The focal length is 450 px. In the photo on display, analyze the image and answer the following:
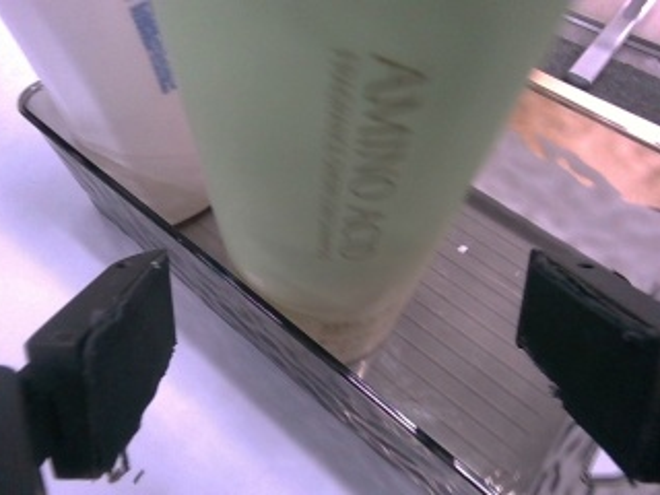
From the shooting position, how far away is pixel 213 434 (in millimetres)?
193

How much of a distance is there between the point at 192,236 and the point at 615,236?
8.40 inches

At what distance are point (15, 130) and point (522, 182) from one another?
0.30 m

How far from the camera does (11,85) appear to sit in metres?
0.29

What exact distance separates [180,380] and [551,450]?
166mm

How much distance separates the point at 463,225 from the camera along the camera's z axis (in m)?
0.25

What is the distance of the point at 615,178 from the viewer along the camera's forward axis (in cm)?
20.5

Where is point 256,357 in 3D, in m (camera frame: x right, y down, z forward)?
(-0.035, 0.052, 0.210)

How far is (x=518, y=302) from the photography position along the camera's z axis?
0.23 metres

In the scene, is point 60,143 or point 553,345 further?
point 60,143

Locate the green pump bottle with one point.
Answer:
(355, 155)

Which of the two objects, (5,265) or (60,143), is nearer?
(60,143)

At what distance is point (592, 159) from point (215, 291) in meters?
0.17

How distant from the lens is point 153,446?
189 millimetres

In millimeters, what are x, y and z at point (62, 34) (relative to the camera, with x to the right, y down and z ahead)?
(-83, -67, 134)

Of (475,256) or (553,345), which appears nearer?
(553,345)

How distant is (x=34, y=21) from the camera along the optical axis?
5.15 inches

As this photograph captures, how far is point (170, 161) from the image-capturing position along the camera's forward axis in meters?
0.20
